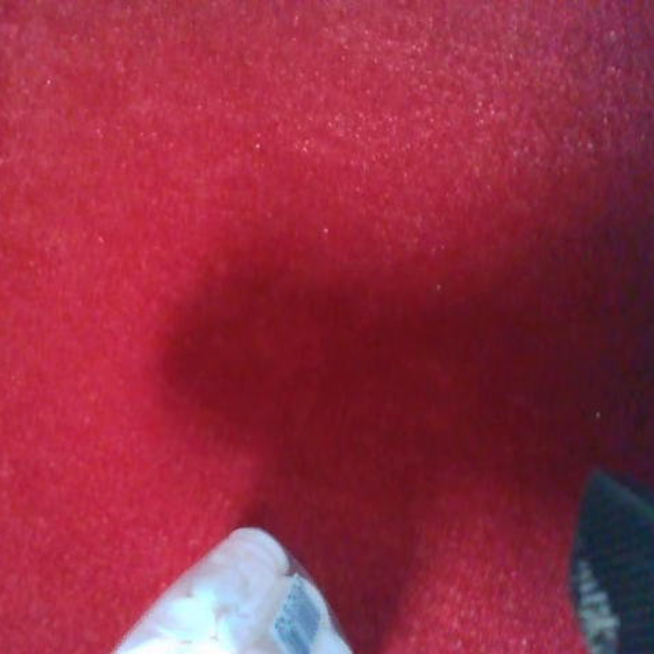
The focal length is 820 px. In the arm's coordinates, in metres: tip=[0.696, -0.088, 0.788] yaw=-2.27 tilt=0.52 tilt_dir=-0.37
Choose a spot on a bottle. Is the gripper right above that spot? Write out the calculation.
Bottle: at (237, 605)
Where the gripper would land: (290, 502)
Gap right in the image ≈ -0.003 m
Gap up in the image ≈ -0.009 m
Image right, in the arm's axes = (cos(yaw), sin(yaw)) = (cos(-2.27), sin(-2.27)) = (-0.644, -0.765)
Image up, in the arm's axes = (-sin(yaw), cos(yaw)) = (0.765, -0.644)
Move = gap right × image right + gap up × image up = -0.003 × (-0.644, -0.765) + (-0.009) × (0.765, -0.644) = (-0.005, 0.008) m
Target = tip + move = (0.696, -0.088) + (-0.005, 0.008) = (0.691, -0.080) m
Distance to move = √((-0.005)² + 0.008²) = 0.009 m
Lined up (within 0.02 m)? 0.009 < 0.02, so yes
